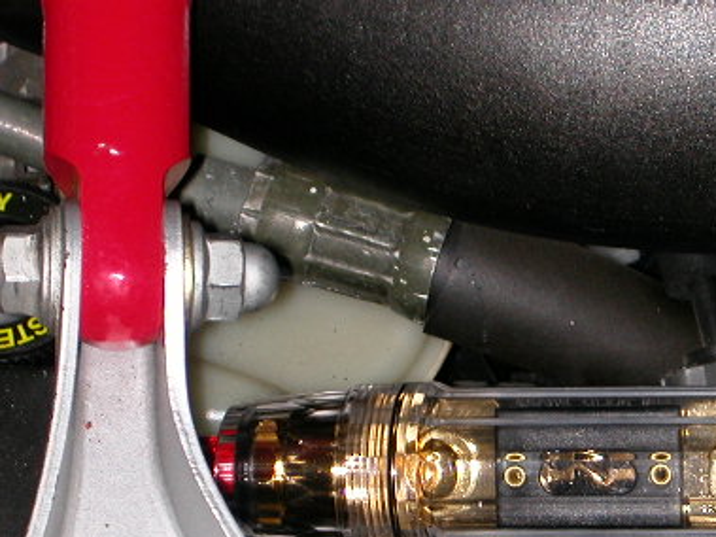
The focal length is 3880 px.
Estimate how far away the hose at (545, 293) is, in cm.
86.0
